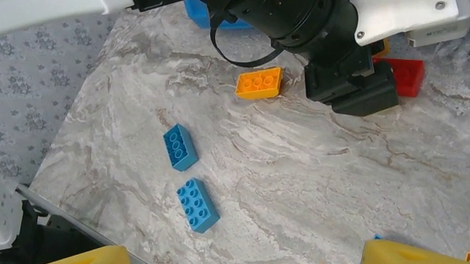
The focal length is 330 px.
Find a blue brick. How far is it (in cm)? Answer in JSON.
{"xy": [198, 207], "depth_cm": 40.1}
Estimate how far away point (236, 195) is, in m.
0.403
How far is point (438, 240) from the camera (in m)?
0.272
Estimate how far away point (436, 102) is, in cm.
31.8
